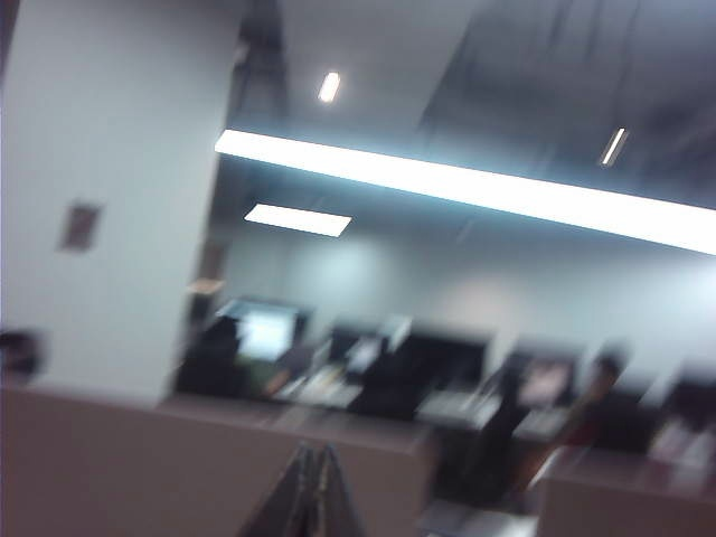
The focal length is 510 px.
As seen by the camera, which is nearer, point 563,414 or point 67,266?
point 67,266

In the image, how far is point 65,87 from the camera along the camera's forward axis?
2.256 meters

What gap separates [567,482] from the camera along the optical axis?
38.01 inches

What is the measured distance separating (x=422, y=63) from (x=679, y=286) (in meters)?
2.432

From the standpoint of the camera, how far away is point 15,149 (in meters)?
2.168

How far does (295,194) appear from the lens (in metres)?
4.354

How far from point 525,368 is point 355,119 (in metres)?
1.986

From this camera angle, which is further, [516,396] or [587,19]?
[516,396]

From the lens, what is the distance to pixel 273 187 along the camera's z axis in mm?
4395

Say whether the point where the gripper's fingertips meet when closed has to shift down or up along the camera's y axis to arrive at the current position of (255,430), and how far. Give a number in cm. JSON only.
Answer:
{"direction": "down", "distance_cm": 24.5}

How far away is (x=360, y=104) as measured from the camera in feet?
9.975

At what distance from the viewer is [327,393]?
311.9 centimetres

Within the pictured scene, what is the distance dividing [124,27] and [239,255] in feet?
7.246

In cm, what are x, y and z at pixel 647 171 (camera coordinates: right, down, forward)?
(172.8, -58.2, 312.7)

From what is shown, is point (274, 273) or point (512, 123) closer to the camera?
point (512, 123)

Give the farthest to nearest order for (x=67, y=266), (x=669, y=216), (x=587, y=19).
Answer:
(x=669, y=216) > (x=67, y=266) > (x=587, y=19)

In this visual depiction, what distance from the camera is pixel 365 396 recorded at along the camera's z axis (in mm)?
3110

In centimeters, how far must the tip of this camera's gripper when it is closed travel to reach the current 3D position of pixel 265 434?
84.2

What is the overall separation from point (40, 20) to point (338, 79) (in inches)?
55.57

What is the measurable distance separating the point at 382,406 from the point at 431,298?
1.152 m

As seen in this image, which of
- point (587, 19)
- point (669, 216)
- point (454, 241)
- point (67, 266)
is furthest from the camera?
point (454, 241)

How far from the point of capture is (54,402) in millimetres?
828

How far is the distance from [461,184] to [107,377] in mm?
2131

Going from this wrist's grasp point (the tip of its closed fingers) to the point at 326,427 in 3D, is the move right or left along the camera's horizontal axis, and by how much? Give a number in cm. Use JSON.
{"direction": "left", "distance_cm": 6.1}

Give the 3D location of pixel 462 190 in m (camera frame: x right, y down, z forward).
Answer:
(0.575, -0.447, 2.981)

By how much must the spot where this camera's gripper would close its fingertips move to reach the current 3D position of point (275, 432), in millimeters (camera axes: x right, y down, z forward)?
(-145, 251, 791)

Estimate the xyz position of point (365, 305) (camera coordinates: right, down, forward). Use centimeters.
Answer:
(0.7, 31.2, 405.1)
